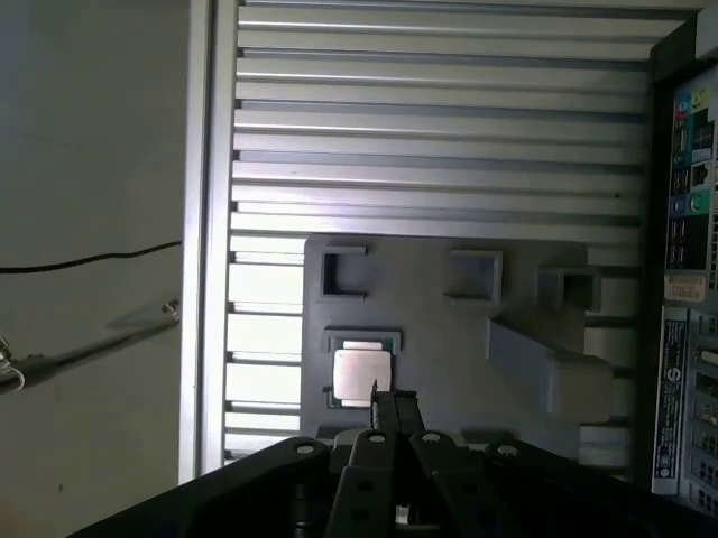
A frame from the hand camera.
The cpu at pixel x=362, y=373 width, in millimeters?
44mm
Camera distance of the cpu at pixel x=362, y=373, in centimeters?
32.8cm
